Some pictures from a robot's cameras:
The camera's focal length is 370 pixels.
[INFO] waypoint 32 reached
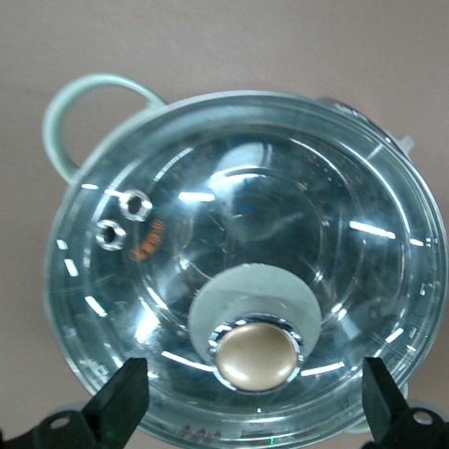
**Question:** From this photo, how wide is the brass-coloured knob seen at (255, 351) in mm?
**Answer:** 38

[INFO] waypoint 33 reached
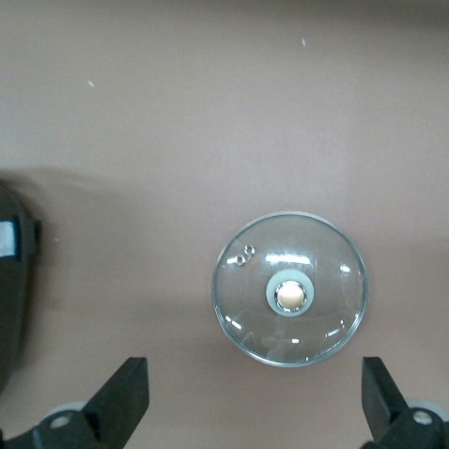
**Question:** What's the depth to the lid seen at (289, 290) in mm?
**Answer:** 556

